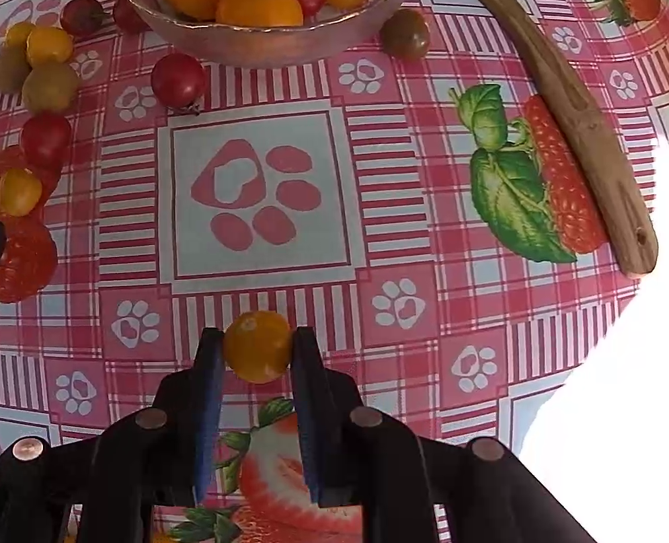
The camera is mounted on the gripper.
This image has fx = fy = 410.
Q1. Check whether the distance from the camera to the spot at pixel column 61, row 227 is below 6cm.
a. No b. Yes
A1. a

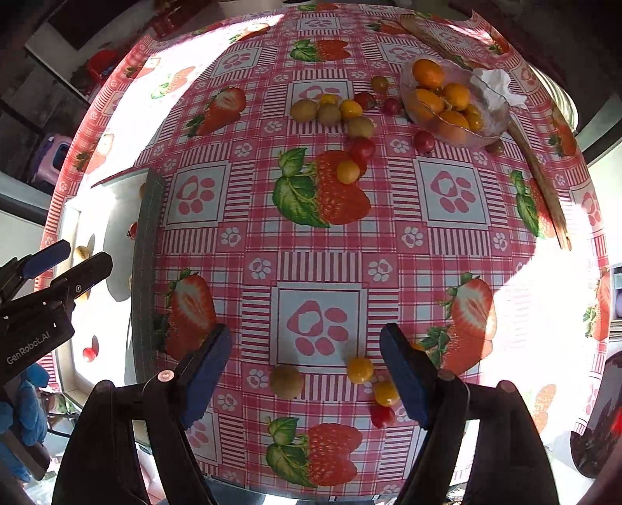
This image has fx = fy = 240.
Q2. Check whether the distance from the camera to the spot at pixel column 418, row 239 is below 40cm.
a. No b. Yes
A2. b

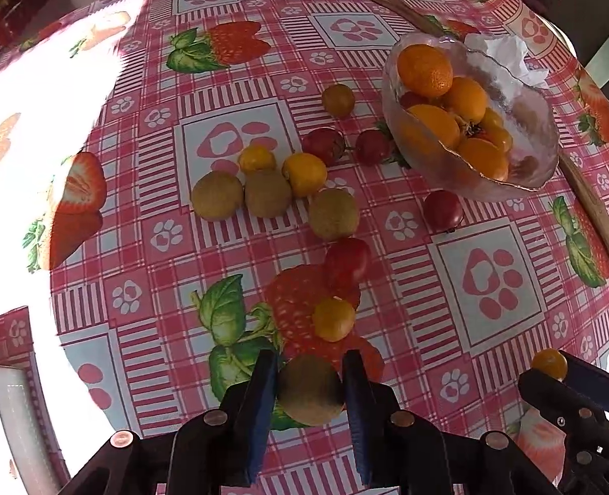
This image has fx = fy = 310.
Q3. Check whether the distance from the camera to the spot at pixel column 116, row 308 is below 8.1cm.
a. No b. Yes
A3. a

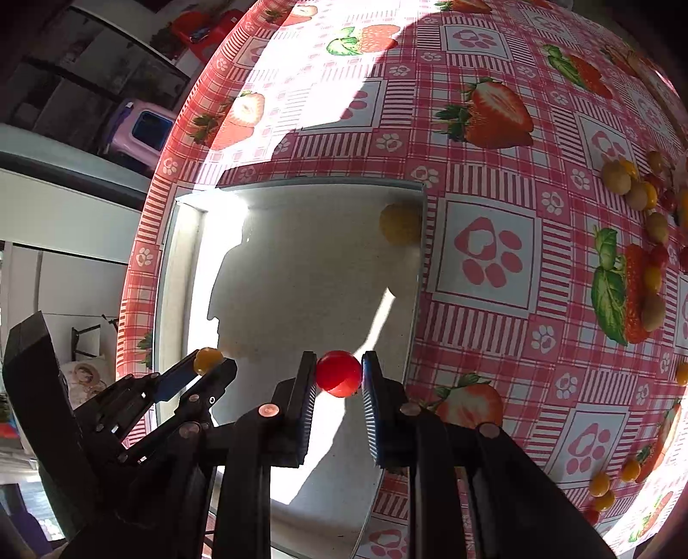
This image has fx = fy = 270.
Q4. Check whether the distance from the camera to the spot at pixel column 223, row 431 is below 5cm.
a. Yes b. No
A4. b

